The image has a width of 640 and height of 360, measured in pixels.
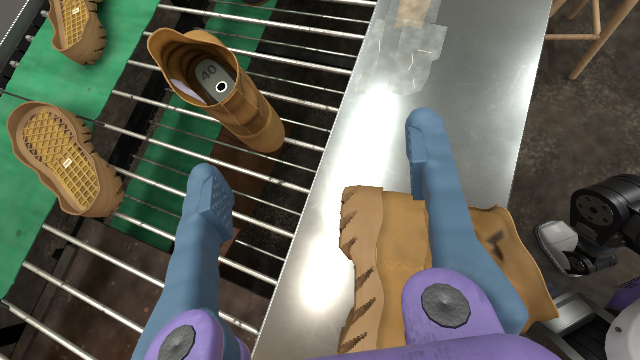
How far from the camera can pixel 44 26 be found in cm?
57.3

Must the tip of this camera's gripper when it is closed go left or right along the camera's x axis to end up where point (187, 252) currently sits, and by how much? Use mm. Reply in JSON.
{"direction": "left", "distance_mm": 44}

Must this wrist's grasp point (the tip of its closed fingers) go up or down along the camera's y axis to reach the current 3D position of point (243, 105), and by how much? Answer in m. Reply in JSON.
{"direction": "up", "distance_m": 0.076}

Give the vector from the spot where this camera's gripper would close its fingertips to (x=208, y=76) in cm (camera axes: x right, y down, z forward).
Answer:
(-13.7, -11.9, 17.2)

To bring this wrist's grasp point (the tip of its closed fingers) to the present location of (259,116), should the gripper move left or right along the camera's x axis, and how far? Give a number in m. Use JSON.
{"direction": "left", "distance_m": 0.075}

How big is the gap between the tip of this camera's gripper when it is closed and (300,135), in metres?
1.090

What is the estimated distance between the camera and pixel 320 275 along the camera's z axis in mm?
323

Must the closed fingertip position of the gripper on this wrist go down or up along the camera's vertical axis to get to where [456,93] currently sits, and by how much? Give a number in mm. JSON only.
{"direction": "up", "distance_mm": 111}

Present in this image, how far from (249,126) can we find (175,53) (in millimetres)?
134

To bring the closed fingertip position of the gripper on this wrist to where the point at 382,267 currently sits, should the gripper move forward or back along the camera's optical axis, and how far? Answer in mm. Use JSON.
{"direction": "forward", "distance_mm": 100}

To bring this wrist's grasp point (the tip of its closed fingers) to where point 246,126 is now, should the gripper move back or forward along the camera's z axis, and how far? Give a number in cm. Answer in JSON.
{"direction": "forward", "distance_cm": 18.1}

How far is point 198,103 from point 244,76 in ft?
0.227

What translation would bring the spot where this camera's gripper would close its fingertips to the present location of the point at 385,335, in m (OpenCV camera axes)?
(0.063, 0.150, 0.079)

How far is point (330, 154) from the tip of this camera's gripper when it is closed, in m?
0.225

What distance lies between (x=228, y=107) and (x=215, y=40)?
0.673ft

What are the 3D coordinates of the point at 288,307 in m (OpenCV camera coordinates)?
(-0.042, 0.169, 0.321)

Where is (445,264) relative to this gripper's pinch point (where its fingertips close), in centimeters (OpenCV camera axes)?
(3.6, 3.4, -7.4)

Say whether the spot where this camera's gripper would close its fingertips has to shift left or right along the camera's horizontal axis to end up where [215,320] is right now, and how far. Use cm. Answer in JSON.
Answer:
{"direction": "left", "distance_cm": 2.4}

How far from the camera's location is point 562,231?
0.875m

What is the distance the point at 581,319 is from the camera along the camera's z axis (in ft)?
1.573
